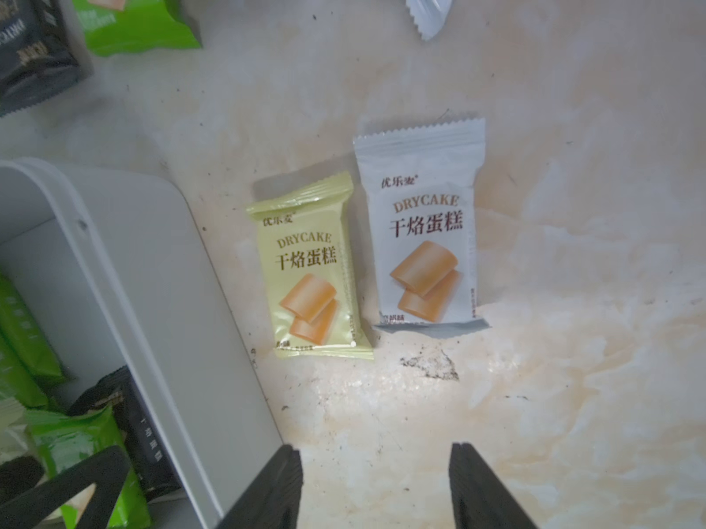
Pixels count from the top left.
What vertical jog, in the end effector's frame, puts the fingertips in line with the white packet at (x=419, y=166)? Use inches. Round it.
The up/down move of the end effector in its own frame that lines it up with the white packet at (x=419, y=166) is 3 inches up.
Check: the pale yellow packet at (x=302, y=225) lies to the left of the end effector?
yep
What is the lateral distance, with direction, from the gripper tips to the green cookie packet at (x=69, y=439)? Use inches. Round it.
Looks like 7 inches to the left.
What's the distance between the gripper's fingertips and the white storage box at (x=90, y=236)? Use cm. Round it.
roughly 13 centimeters
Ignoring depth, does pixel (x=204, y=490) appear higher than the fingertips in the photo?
Nope.
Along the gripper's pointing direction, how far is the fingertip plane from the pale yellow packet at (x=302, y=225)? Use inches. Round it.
Roughly 3 inches ahead of the tips.
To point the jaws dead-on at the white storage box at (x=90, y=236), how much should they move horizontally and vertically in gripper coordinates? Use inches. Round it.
The sideways and vertical offset from the gripper's axis to the white storage box at (x=90, y=236) is 4 inches to the left and 2 inches up.
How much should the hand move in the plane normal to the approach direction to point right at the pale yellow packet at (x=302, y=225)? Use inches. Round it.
Move 1 inch to the left and 2 inches up.
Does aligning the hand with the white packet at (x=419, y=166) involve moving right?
yep
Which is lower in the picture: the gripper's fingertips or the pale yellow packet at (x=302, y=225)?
In the picture, the gripper's fingertips appear lower than the pale yellow packet at (x=302, y=225).
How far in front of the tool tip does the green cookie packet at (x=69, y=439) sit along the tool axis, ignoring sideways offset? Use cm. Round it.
5 centimeters.
